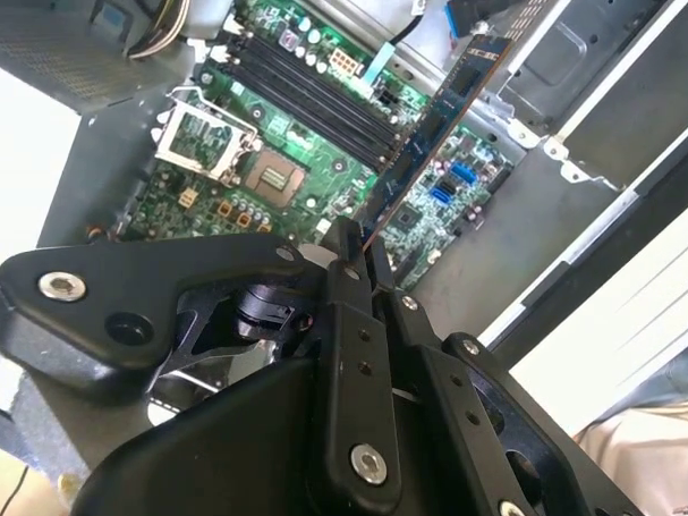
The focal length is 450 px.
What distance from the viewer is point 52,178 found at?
0.221 meters

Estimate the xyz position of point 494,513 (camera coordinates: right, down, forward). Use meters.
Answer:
(0.021, 0.036, 0.062)

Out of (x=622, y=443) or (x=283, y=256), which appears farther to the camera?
(x=622, y=443)

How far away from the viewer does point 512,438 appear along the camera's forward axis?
0.097 meters

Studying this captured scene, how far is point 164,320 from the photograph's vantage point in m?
0.074

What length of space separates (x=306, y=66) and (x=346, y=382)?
0.969ft

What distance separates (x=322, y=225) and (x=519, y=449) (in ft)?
0.999

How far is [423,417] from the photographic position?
0.278 feet

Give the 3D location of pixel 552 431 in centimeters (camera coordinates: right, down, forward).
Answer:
(4.4, 3.7, 9.5)

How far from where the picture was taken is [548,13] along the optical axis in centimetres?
20.3

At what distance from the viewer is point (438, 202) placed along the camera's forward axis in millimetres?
376

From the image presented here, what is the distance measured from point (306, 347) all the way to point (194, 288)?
2.8 cm

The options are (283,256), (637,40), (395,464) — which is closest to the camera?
(395,464)

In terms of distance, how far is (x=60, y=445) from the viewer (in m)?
0.061

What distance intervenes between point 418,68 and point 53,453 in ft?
1.120

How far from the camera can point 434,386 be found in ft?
0.282

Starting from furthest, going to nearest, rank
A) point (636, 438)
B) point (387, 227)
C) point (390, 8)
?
point (636, 438)
point (387, 227)
point (390, 8)

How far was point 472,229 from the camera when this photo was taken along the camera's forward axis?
37.8 centimetres

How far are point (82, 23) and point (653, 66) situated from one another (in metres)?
0.388

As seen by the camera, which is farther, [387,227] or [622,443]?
[622,443]

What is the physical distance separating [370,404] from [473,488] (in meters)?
0.020

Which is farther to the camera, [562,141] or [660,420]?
[660,420]

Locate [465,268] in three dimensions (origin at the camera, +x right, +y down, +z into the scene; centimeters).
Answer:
(9.7, 0.8, 35.8)
